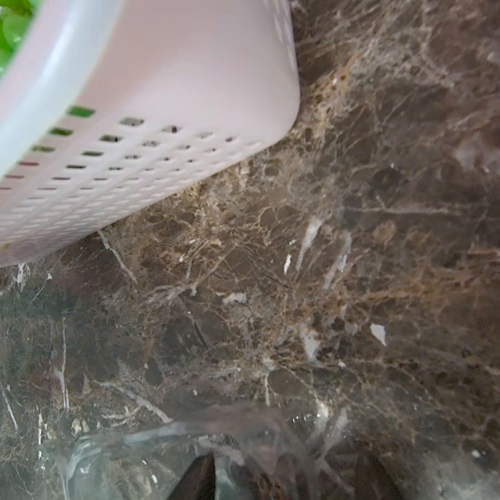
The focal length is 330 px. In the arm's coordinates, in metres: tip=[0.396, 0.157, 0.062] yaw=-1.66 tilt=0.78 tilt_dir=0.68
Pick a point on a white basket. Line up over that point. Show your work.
White basket: pixel (36, 186)
Spot straight below the gripper: (349, 422)
Error right in the image ≈ -0.077 m
Error up in the image ≈ 0.082 m
Image right, in the arm's axes = (cos(yaw), sin(yaw)) = (cos(-1.66), sin(-1.66)) = (-0.089, -0.996)
Image up, in the arm's axes = (-sin(yaw), cos(yaw)) = (0.996, -0.089)
Move = error right × image right + error up × image up = -0.077 × (-0.089, -0.996) + 0.082 × (0.996, -0.089) = (0.089, 0.069) m
Goal = tip + move = (0.396, 0.157) + (0.089, 0.069) = (0.485, 0.226) m
Length of the move = √(0.089² + 0.069²) = 0.113 m
Lined up already (within 0.02 m)? 0.113 ≥ 0.02, so no
